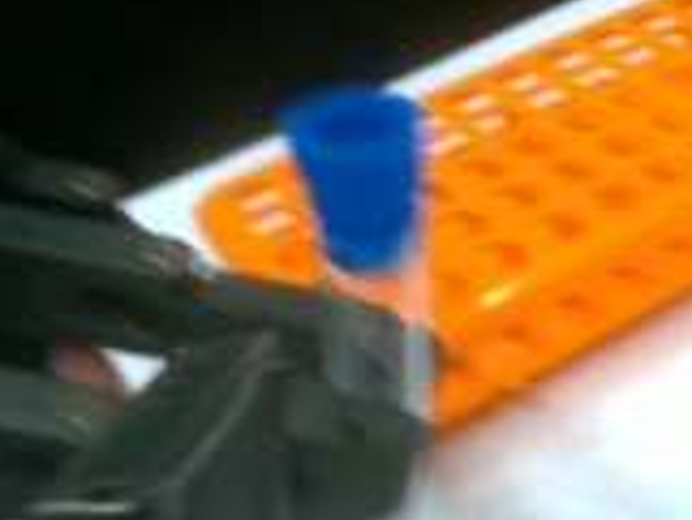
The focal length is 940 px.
How far is point (496, 118) from where the picture was taken?
A: 21.0 centimetres B: 35.0 centimetres C: 12.6 centimetres
=> B
How far is point (664, 10) from where the picture was taken?
A: 15.5 centimetres B: 38.4 centimetres C: 24.4 centimetres
=> B
How far is point (397, 328) from where the picture was taken?
A: 22.0 centimetres B: 14.4 centimetres
=> B
How far is point (590, 178) from where the picture was taken?
A: 249.8 centimetres B: 123.4 centimetres C: 30.1 centimetres D: 61.0 centimetres
=> C
How far is point (496, 277) from where the picture was taken?
A: 27.4 centimetres B: 3.3 centimetres C: 13.6 centimetres D: 6.7 centimetres
=> A
How far is point (526, 225) from where the picture was taken?
A: 17.6 centimetres B: 28.8 centimetres C: 6.6 centimetres D: 10.8 centimetres
=> B
